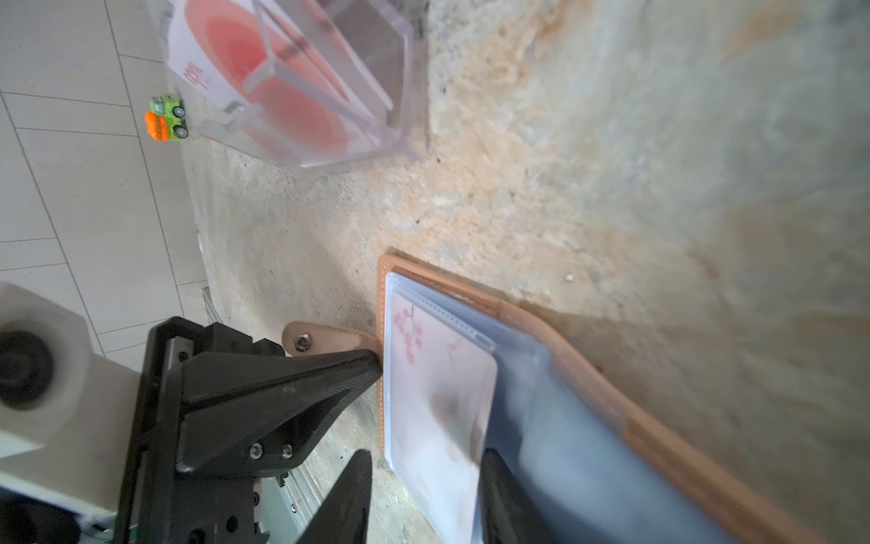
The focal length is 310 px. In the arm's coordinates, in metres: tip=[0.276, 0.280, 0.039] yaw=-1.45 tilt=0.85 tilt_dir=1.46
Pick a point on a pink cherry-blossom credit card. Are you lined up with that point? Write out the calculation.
Pink cherry-blossom credit card: at (438, 400)
Spot straight below the gripper: (469, 428)
Error right in the picture ≈ -0.016 m
Error up in the picture ≈ 0.003 m
Picture right, in the arm's axes = (cos(yaw), sin(yaw)) = (cos(-1.45), sin(-1.45)) = (0.121, -0.993)
Picture up, in the arm's axes = (-sin(yaw), cos(yaw)) = (0.993, 0.121)
Move = error right * picture right + error up * picture up = -0.016 * (0.121, -0.993) + 0.003 * (0.993, 0.121) = (0.001, 0.016) m
Target = tip + move = (0.276, 0.280) + (0.001, 0.016) = (0.277, 0.296) m
Distance to move = sqrt(0.001^2 + 0.016^2) = 0.016 m
Lined up (within 0.02 m)? 0.016 < 0.02, so yes
